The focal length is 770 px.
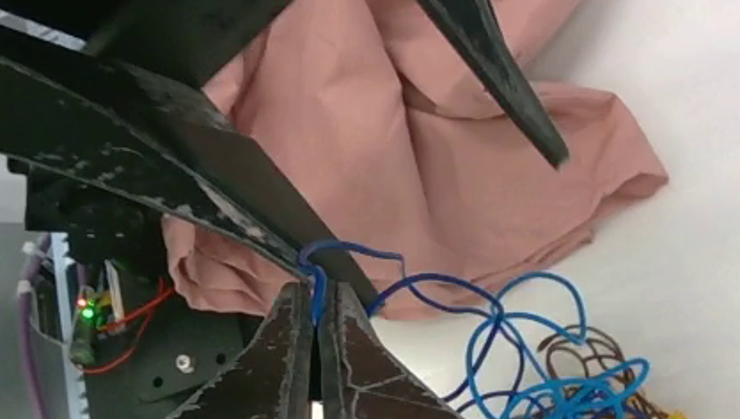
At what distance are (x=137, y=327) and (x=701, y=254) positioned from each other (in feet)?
1.037

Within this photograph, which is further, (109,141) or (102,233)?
(102,233)

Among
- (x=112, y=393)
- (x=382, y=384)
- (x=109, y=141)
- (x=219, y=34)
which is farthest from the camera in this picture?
(x=112, y=393)

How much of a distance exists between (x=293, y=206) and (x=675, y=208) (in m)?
0.290

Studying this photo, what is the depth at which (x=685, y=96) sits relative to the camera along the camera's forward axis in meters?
0.441

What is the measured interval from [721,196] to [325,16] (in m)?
0.239

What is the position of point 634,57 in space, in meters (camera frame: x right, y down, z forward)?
(0.154, -0.089, 0.458)

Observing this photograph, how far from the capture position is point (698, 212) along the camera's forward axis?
1.353 feet

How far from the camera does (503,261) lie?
16.42 inches

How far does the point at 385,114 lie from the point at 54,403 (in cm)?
26.3

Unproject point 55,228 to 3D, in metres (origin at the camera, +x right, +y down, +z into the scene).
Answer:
(-0.152, 0.009, 0.363)

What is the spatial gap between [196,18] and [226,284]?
0.280 metres

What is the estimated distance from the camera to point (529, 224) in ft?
1.389

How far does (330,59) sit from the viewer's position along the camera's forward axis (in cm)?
44.6

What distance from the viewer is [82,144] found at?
0.145 metres

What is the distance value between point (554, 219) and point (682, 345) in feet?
0.290

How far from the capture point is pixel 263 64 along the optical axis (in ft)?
1.585

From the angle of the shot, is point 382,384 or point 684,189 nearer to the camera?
point 382,384

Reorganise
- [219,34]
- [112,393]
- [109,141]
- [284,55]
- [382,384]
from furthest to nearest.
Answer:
[284,55], [112,393], [219,34], [109,141], [382,384]

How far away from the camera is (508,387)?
397mm

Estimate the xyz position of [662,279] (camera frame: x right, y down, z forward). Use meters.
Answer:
(0.150, 0.036, 0.403)

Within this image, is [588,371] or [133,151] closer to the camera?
[133,151]

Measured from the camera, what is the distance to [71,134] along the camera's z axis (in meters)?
0.143
